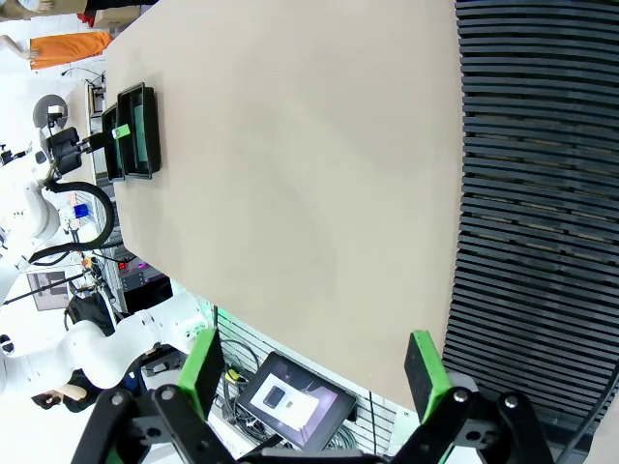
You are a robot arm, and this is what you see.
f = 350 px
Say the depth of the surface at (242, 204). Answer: Approximately 0.483 m
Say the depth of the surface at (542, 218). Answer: Approximately 0.216 m
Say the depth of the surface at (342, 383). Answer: Approximately 0.655 m
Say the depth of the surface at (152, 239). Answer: Approximately 0.753 m
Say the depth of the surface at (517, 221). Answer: Approximately 0.230 m
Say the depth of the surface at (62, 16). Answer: Approximately 2.148 m
